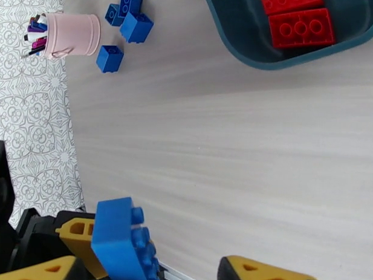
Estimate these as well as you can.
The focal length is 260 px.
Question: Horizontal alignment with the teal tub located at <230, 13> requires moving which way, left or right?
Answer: Right.

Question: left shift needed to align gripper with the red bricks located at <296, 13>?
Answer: No.

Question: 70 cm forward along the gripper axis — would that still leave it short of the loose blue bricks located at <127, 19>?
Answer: No.

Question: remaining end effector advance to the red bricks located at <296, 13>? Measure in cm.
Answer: 15.4 cm.

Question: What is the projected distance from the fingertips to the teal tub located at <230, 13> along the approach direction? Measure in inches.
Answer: 7.4 in.

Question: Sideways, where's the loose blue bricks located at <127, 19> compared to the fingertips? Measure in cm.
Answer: 4.4 cm to the left.

